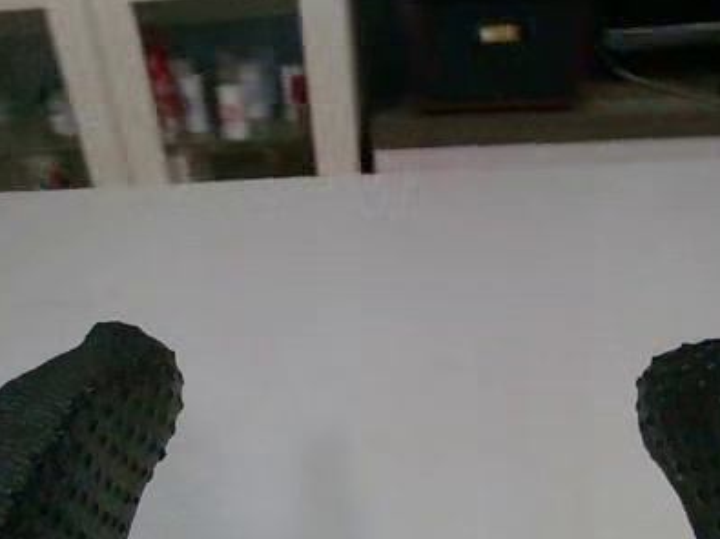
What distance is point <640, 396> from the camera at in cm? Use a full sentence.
The camera sees point <640, 396> at a depth of 10.6 cm.
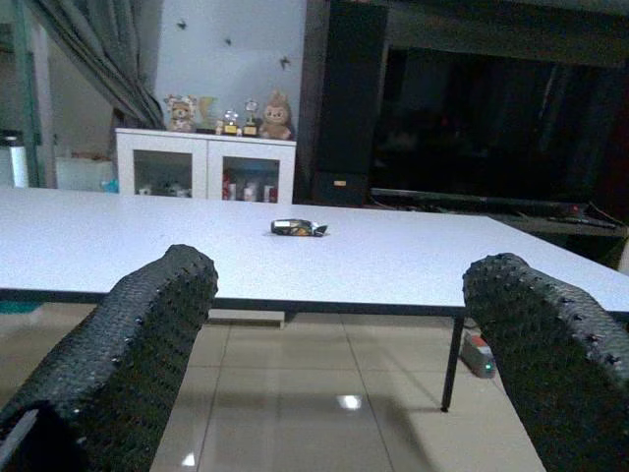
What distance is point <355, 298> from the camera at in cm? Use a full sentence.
The camera sees point <355, 298> at a depth of 57.1 cm.
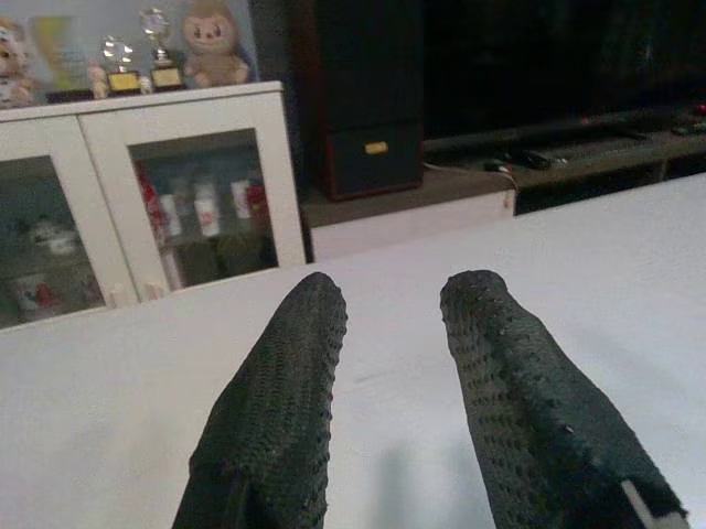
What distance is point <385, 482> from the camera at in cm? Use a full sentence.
The camera sees point <385, 482> at a depth of 22.7 cm.
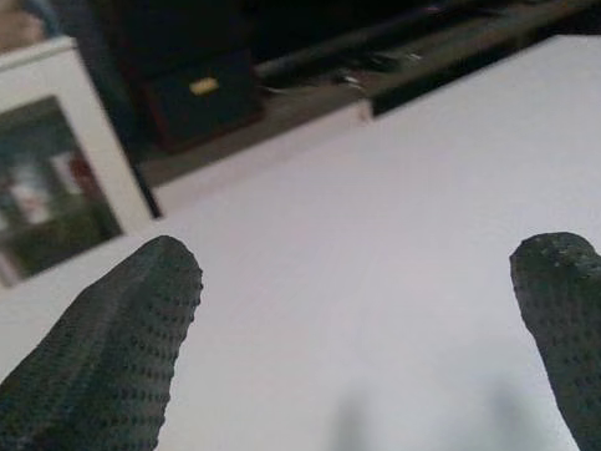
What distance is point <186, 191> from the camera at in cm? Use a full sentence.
The camera sees point <186, 191> at a depth of 99.1 cm.
